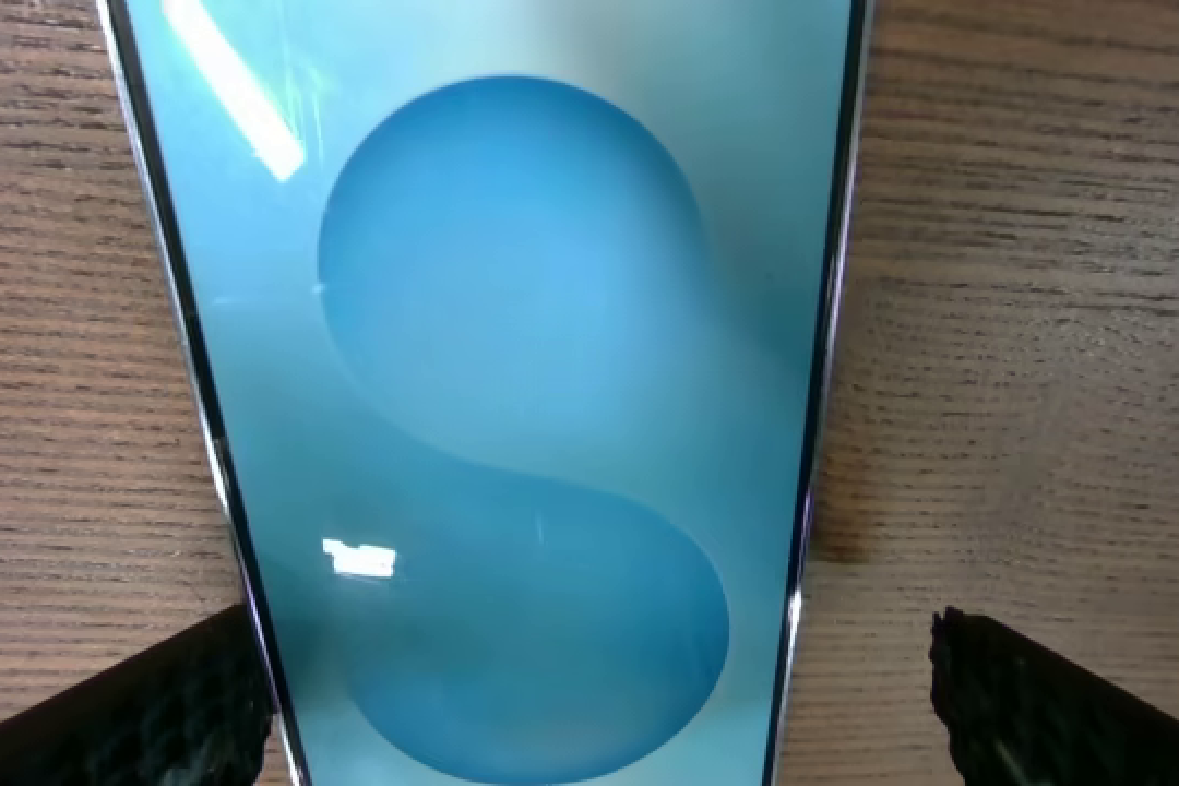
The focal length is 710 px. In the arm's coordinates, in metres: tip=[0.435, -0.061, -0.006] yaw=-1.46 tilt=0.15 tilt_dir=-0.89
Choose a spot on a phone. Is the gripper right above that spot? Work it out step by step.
Phone: pixel (531, 394)
Where the gripper would land: (607, 622)
Error right in the image ≈ -0.009 m
Error up in the image ≈ 0.034 m
Image right, in the arm's axes = (cos(yaw), sin(yaw)) = (cos(-1.46), sin(-1.46)) = (0.111, -0.994)
Image up, in the arm's axes = (-sin(yaw), cos(yaw)) = (0.994, 0.111)
Move = error right × image right + error up × image up = -0.009 × (0.111, -0.994) + 0.034 × (0.994, 0.111) = (0.033, 0.013) m
Target = tip + move = (0.435, -0.061) + (0.033, 0.013) = (0.468, -0.048) m
Length of the move = √(0.033² + 0.013²) = 0.035 m
Lined up (within 0.02 m)? 0.035 ≥ 0.02, so no
